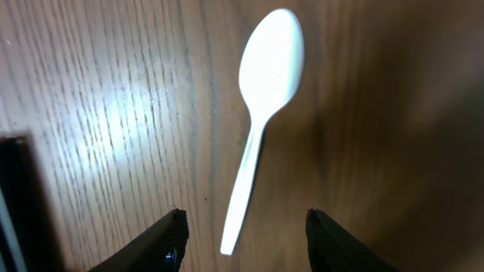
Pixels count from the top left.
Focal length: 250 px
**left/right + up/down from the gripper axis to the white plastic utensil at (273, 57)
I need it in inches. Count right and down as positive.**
0.7, -1.9

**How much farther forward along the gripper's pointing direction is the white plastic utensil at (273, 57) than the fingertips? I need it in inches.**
3.4

